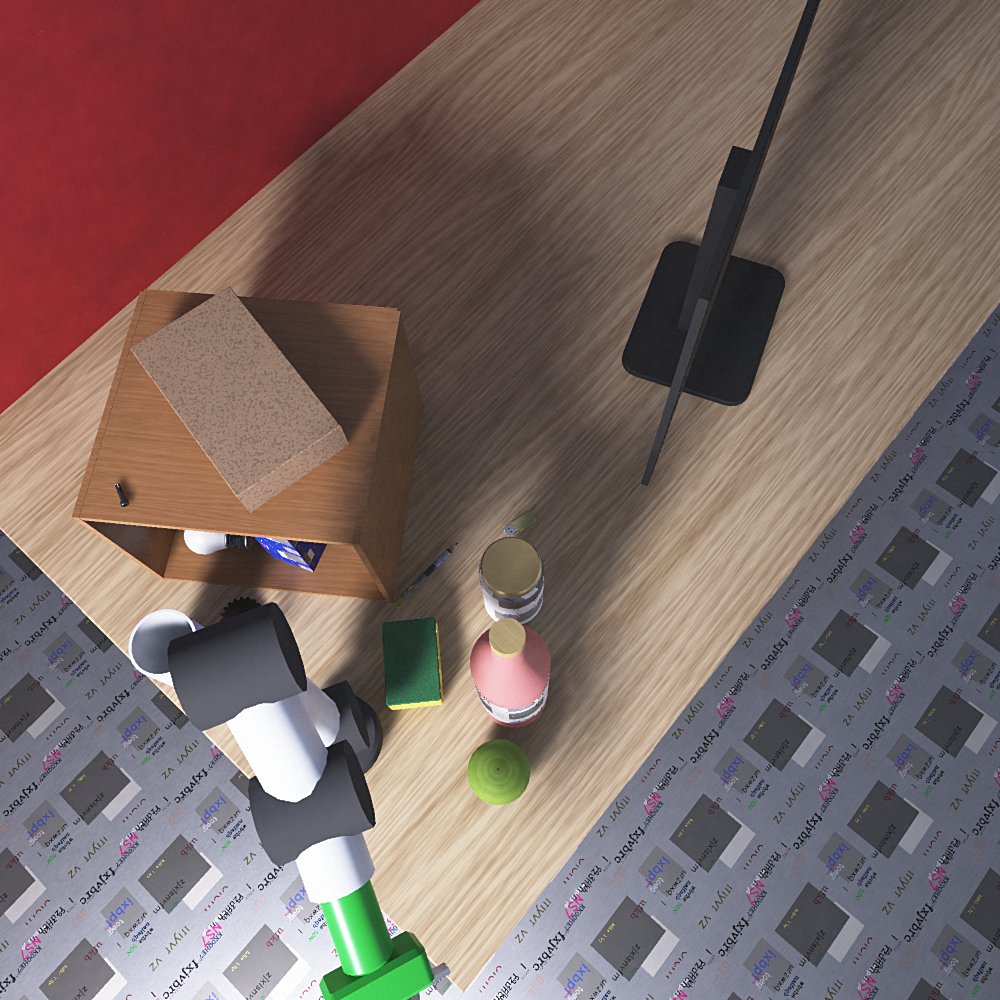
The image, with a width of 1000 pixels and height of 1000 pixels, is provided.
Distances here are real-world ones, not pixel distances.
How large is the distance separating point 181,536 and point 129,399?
0.225 m

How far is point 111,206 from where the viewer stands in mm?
1079

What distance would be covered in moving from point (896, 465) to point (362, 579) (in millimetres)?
1297

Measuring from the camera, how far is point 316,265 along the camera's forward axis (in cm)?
121.5

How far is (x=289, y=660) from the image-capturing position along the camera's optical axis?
0.643m

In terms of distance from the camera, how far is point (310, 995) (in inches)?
60.03

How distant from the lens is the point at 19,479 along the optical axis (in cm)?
111.1

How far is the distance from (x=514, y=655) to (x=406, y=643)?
28.8 centimetres

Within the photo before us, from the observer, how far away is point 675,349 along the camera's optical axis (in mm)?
1137

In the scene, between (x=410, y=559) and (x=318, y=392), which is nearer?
(x=318, y=392)

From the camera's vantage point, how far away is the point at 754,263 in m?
1.181

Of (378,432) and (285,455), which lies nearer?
(285,455)

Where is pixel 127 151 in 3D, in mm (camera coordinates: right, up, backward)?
(-446, 417, -1047)

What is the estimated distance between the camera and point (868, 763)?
163.4 centimetres

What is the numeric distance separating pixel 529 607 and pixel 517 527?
0.440 ft

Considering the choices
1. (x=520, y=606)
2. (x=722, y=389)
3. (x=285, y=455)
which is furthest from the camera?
(x=722, y=389)

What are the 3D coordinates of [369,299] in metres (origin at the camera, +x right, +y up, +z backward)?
(-0.178, 0.273, -1.192)

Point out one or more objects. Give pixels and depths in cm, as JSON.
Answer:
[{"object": "sponge", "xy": [412, 663], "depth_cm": 97.2}, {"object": "plug", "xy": [520, 523], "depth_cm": 105.9}]
